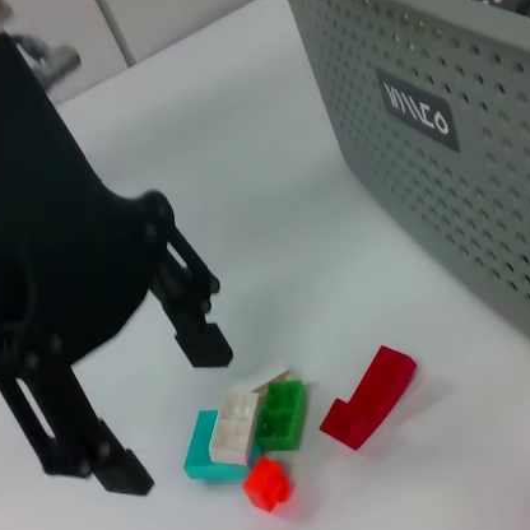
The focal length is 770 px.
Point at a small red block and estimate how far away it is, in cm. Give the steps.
Position in the image: (269, 482)
Opposite edges: (252, 469), (286, 502)
Size in the image = √((286 − 252)² + (502 − 469)²) = 47 px
Real size ≈ 1.9 cm
Distance = focal length × real size / size in the image = 770 × 1.9 / 47 = 31.1 cm
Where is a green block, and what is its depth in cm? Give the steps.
Position in the image: (282, 413)
Opposite edges: (261, 410), (304, 418)
Size in the image = √((304 − 261)² + (418 − 410)²) = 44 px
Real size ≈ 1.9 cm
Distance = focal length × real size / size in the image = 770 × 1.9 / 44 = 33.2 cm
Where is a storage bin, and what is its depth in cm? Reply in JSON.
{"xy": [514, 167], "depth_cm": 26.0}
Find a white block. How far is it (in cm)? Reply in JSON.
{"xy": [241, 423], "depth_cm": 33.2}
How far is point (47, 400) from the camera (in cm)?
24.3
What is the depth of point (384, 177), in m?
0.384
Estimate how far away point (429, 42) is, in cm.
26.1
